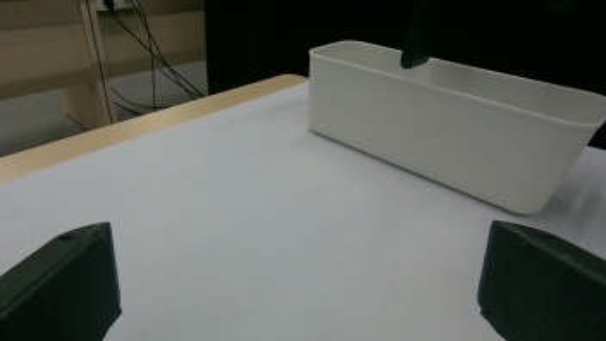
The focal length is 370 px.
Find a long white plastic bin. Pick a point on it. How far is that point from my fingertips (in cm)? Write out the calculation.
Where the fingertips would meet: pixel (302, 228), depth ~ 11.2 cm
Long white plastic bin: pixel (489, 131), depth ~ 31.9 cm
Ahead = object depth - fingertip depth = 31.9 - 11.2 = 20.7 cm
Right of the fingertips ~ 18.2 cm
Down from the fingertips ~ -7.1 cm
Total distance = sqrt(ahead**2 + right**2 + down**2) = sqrt(20.7**2 + 18.2**2 + (-7.1)**2) = 28.5 cm
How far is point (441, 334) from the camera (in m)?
0.233
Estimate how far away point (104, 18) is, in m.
1.491
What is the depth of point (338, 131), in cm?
42.9
